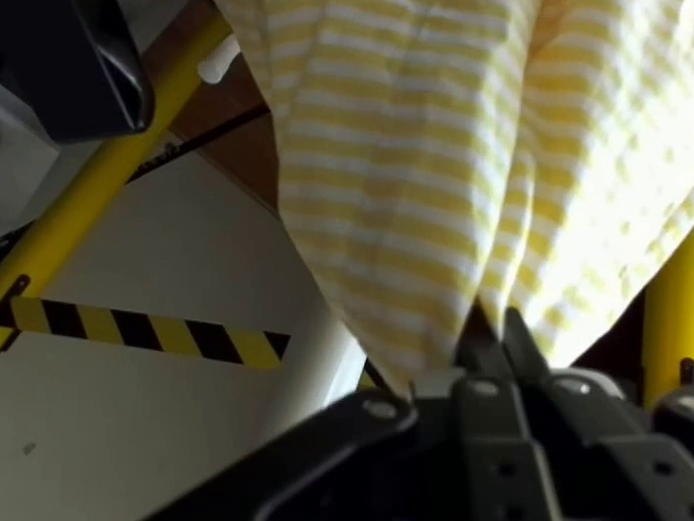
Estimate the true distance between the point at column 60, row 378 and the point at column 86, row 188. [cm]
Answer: 65.5 cm
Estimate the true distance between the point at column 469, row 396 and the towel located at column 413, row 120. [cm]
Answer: 7.0 cm
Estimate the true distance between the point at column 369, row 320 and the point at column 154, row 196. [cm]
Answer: 178.2 cm
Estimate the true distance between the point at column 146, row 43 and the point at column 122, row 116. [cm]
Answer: 143.0 cm
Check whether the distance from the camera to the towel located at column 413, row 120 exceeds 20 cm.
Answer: No
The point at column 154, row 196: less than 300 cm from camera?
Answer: Yes
